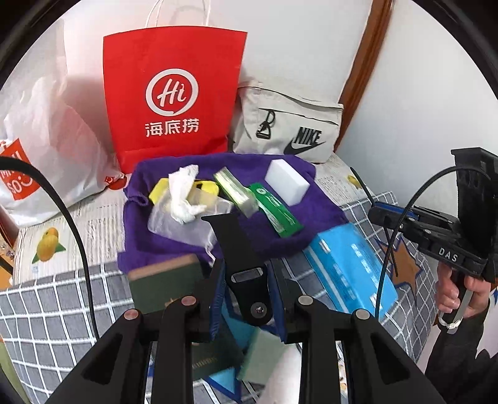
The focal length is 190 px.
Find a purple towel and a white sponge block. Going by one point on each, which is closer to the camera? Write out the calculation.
Purple towel: pixel (265, 230), depth ≈ 29.9 cm
White sponge block: pixel (288, 182), depth ≈ 33.6 cm
Comparison: 29.9 < 33.6
Answer: purple towel
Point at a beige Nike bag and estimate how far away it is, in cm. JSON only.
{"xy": [289, 130], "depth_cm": 38.3}
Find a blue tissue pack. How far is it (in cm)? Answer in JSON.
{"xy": [349, 267], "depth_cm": 22.5}
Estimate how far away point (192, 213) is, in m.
0.248
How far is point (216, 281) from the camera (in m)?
0.095
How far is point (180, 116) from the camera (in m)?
0.281
